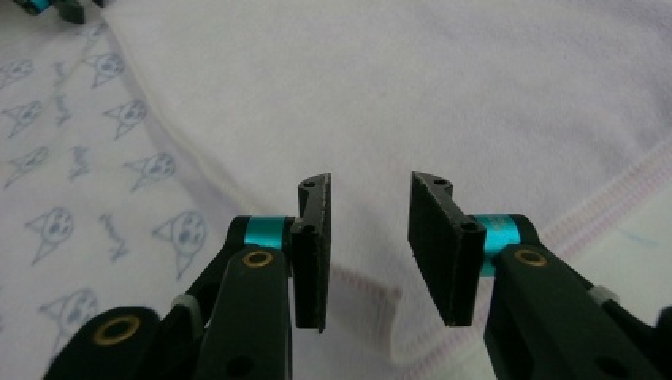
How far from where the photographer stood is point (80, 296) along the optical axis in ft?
0.510

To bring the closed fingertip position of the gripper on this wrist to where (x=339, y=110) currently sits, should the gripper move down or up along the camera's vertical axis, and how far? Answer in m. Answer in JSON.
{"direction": "up", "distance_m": 0.049}

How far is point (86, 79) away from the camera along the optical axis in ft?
0.769

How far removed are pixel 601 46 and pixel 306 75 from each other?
16.1 centimetres

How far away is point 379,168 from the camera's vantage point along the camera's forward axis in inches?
6.51

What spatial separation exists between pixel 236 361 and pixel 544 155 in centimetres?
15.9

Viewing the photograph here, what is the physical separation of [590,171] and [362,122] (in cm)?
10.6

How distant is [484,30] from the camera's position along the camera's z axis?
0.659 feet

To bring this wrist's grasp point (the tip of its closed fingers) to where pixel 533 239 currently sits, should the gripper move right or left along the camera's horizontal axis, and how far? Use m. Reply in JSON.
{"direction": "right", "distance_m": 0.035}

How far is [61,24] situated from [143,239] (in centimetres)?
23.2

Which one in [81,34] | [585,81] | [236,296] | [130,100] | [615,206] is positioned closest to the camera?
[236,296]

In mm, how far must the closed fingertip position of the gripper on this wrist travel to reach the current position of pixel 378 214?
43

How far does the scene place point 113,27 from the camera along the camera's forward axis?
0.859ft

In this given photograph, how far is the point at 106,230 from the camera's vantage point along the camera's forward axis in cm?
17.1

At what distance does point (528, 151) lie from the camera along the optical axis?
6.24 inches

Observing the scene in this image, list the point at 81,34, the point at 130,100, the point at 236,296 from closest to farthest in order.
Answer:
the point at 236,296, the point at 130,100, the point at 81,34

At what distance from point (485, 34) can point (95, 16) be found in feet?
0.961

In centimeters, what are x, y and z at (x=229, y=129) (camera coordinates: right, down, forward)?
(-5.9, -3.4, 19.1)

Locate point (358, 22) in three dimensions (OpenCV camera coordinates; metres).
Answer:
(0.015, -0.107, 0.219)

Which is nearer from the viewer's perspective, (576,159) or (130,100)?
(576,159)

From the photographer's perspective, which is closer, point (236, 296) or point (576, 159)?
point (236, 296)

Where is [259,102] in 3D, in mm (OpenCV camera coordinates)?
(-44, -50, 198)

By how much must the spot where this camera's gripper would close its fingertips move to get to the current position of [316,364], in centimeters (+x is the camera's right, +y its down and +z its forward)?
(-1.6, 5.9, 1.6)

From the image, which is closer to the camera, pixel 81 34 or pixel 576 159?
pixel 576 159

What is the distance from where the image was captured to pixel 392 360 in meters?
0.126

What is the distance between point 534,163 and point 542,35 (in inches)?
3.48

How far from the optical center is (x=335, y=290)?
141 mm
